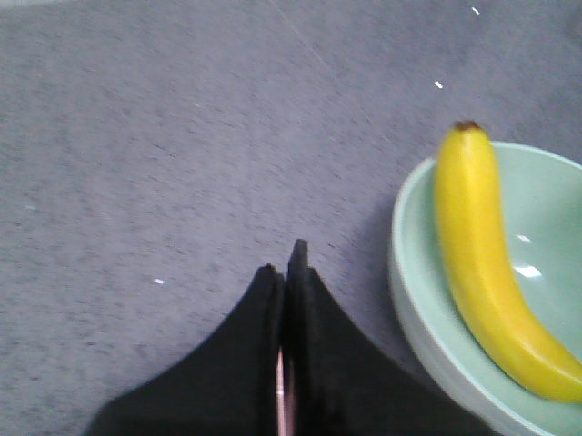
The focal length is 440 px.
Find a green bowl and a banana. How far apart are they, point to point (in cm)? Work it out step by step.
Green bowl: at (540, 181), depth ≈ 33.5 cm
Banana: at (487, 297), depth ≈ 29.4 cm
Difference in the image plane ≈ 9.6 cm
Depth difference = 33.5 - 29.4 = 4.1 cm
Distance = √(difference in the image plane² + depth difference²) = √(9.6² + 4.1²) = 10.4 cm
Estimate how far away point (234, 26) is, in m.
0.518
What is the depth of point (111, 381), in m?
0.282
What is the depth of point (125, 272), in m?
0.325
